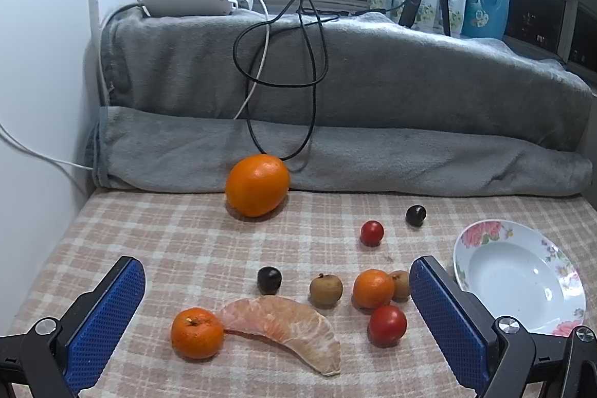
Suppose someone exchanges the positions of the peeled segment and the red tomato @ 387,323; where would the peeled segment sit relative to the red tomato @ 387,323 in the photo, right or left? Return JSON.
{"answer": "right"}
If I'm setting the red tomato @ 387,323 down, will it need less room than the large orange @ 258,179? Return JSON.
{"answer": "yes"}
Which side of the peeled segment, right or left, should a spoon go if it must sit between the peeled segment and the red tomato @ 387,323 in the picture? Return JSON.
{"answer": "right"}
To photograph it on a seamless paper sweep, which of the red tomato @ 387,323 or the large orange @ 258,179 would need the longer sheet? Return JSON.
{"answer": "the large orange"}
